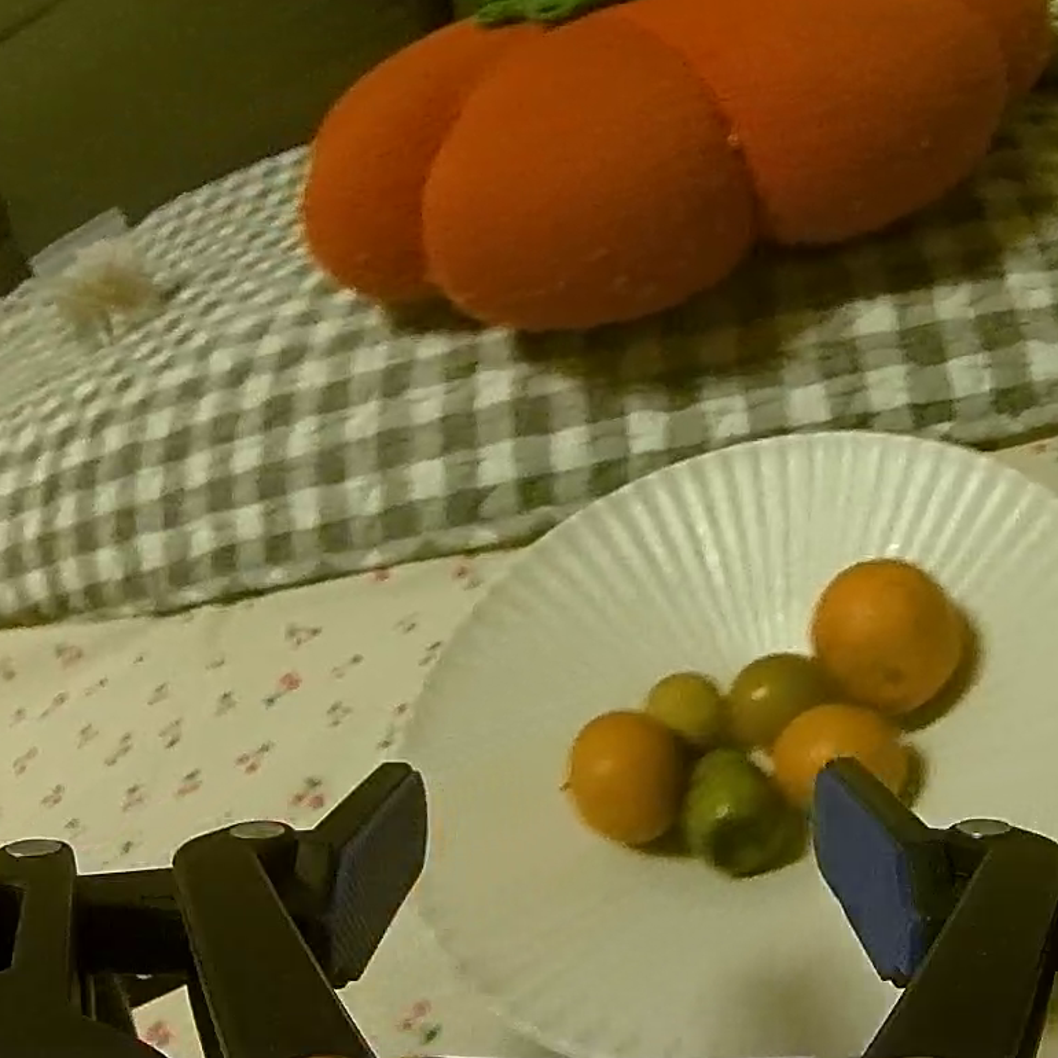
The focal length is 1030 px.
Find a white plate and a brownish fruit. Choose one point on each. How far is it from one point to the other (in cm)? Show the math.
White plate: pixel (616, 954), depth ≈ 24.4 cm
Brownish fruit: pixel (891, 638), depth ≈ 26.0 cm
Offset across the image ≈ 10.6 cm
Depth offset = 26.0 - 24.4 = 1.6 cm
Straight-line distance = √(offset across the image² + depth offset²) = √(10.6² + 1.6²) = 10.7 cm
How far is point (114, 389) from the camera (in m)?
0.521
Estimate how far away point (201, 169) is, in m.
0.880
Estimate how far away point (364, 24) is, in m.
0.801
